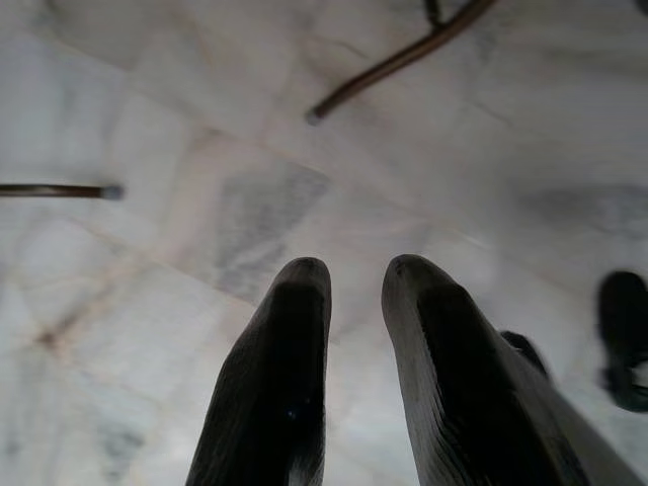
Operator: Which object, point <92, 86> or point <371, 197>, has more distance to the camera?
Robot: point <92, 86>
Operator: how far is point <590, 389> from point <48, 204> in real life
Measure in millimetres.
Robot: 1016 mm
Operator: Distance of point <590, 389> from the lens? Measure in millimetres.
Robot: 609 mm
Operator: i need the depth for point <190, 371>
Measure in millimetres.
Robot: 737 mm
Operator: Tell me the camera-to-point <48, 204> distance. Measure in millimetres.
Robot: 821 mm
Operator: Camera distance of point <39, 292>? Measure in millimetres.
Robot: 809 mm
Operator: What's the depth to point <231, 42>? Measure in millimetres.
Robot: 799 mm
